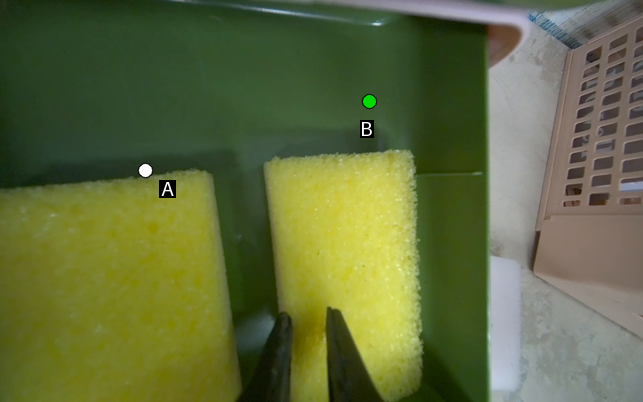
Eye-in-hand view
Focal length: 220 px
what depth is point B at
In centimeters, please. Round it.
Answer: The range from the camera to point B is 11 cm.
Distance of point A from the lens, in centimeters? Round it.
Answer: Looking through the camera, point A is about 8 cm away.
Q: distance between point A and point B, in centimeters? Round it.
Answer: Point B lies at a distance from point A of about 10 cm.
